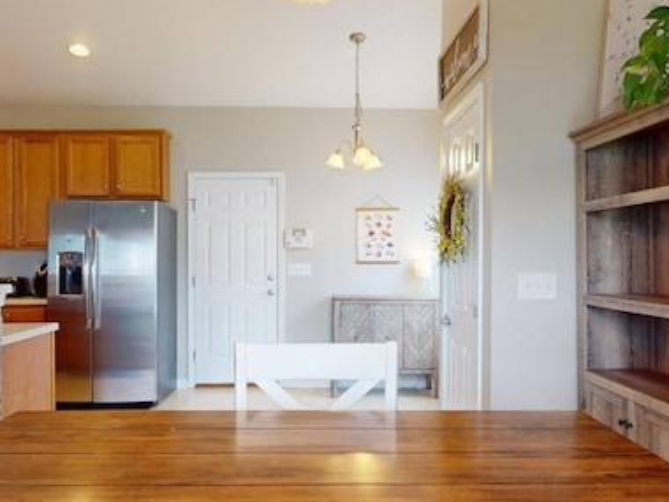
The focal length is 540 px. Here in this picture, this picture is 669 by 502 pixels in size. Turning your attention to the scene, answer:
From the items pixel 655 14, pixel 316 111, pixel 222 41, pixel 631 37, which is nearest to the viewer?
pixel 655 14

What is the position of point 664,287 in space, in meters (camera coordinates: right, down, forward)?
(1.33, 0.15, 2.21)

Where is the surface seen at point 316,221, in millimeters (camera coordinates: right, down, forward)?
(-171, -271, 4906)

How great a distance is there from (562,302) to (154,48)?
3.35 meters

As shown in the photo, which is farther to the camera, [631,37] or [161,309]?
[161,309]

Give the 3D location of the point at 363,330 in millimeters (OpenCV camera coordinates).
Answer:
(240, 664, 4536)

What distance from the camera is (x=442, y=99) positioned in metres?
3.17

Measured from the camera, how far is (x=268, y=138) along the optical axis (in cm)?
489

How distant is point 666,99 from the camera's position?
176 cm

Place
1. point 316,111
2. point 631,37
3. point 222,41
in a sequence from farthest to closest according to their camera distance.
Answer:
point 316,111
point 222,41
point 631,37

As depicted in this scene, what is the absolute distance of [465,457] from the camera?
107 cm

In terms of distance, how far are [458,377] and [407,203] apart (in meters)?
2.32

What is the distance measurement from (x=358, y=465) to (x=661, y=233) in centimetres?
185

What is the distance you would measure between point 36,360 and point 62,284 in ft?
4.78

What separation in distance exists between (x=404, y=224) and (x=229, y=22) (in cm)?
224

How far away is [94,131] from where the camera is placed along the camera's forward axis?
14.8ft

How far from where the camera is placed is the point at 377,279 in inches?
194

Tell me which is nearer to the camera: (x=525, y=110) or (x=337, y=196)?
(x=525, y=110)

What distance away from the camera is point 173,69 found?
4284 mm

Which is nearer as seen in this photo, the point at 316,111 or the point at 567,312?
the point at 567,312

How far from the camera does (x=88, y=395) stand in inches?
163

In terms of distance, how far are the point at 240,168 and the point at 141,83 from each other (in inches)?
41.8

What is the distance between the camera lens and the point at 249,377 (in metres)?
1.50
